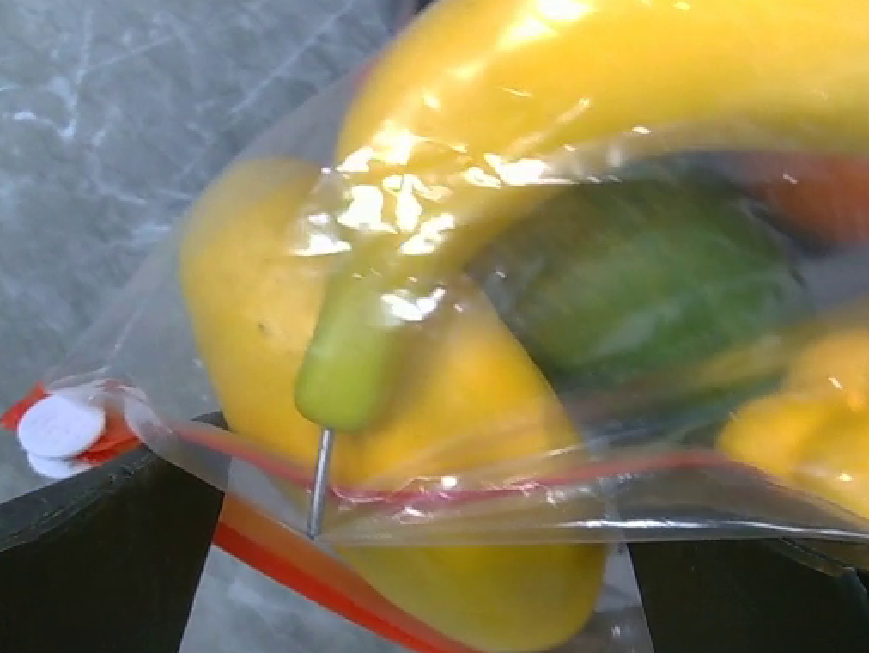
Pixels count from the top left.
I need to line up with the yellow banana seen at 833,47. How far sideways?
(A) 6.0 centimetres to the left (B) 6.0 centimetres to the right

B

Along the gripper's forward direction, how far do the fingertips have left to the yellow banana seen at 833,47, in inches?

0.4 inches

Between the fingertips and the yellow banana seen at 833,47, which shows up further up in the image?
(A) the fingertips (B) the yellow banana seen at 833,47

B

